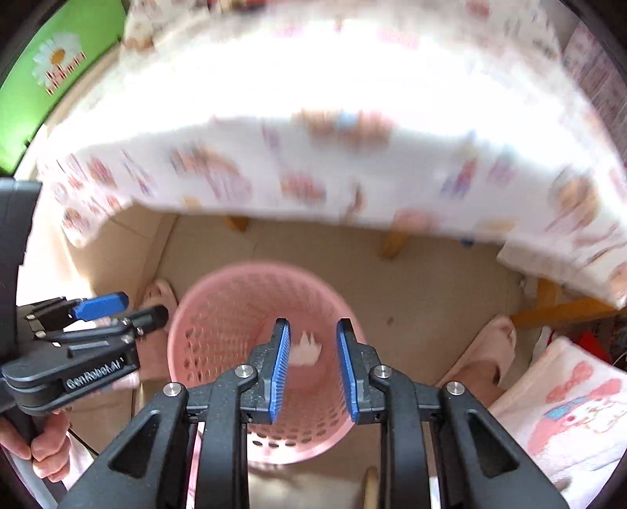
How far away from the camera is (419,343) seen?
1.395ft

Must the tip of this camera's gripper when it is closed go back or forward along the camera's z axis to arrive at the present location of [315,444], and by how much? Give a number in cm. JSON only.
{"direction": "forward", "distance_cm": 8.2}

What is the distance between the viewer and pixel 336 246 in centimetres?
49.5

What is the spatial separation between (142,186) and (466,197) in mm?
169

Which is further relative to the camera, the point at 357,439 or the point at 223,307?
the point at 357,439

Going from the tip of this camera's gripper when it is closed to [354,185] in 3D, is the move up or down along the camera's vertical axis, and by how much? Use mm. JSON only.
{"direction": "up", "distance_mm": 64}

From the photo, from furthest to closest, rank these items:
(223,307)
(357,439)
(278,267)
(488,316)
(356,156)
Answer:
(488,316)
(357,439)
(223,307)
(278,267)
(356,156)

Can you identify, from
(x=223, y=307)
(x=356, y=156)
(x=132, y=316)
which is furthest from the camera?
(x=223, y=307)

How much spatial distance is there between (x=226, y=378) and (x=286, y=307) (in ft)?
1.153

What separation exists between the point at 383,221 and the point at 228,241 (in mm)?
472

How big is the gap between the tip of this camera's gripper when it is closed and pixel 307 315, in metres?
0.325

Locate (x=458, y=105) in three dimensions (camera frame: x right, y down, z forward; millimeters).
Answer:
(49, -53, 56)

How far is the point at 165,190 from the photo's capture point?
12.0 centimetres

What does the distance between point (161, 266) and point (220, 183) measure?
0.538m

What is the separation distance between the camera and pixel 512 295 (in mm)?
417

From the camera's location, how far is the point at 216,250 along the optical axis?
521 millimetres

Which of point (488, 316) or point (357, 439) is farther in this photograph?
point (488, 316)

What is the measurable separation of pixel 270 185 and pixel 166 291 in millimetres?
508

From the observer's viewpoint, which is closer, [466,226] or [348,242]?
[466,226]

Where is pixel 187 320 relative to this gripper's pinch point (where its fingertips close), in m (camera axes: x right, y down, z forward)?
(-0.163, 0.036, 0.142)

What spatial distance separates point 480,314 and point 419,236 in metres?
0.221

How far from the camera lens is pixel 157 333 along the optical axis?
402mm

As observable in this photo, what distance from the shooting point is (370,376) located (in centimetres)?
7.6

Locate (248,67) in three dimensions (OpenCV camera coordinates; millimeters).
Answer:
(-27, -82, 73)

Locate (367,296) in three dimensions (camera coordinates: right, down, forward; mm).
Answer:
(106, 64, 461)

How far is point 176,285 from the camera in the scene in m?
0.509

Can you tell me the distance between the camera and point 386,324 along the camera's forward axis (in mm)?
443
